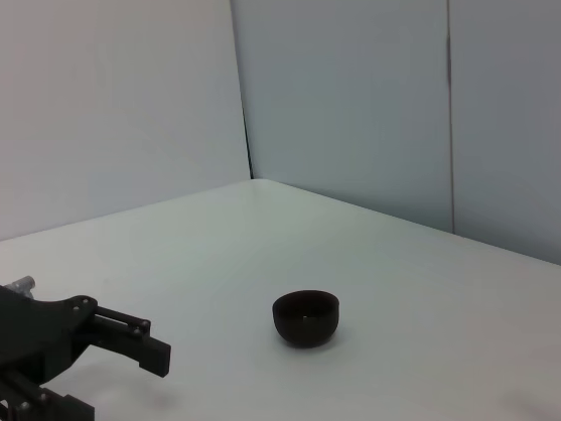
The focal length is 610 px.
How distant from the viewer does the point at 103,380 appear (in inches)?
17.40

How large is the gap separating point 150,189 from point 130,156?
0.06 meters

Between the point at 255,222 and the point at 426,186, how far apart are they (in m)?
0.21

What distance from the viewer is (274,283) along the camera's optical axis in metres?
0.58

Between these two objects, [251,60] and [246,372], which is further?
[251,60]

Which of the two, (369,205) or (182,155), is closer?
(369,205)

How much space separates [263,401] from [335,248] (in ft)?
0.91

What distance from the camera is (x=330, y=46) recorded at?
0.76 m

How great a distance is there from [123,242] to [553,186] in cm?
47.8

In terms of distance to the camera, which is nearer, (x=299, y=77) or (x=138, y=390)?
(x=138, y=390)

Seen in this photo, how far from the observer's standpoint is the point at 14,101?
768mm

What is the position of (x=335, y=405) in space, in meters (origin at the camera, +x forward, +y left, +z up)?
(0.386, -0.035, -0.124)

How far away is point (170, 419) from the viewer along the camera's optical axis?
0.39m

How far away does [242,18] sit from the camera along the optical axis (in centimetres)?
89.2

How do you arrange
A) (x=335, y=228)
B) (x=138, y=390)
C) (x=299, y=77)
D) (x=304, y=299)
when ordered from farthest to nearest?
(x=299, y=77) → (x=335, y=228) → (x=304, y=299) → (x=138, y=390)

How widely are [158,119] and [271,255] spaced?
33.0 cm

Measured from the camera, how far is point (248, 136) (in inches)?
38.13

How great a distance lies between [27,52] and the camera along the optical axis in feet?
2.51

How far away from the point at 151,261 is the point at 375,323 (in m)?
0.29

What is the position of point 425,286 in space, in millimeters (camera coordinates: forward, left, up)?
(539, -128, -67)

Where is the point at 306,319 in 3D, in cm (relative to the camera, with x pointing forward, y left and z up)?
(44.7, -1.9, -8.0)

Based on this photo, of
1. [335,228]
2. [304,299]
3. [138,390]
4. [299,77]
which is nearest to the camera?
[138,390]

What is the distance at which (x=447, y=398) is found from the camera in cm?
38.3
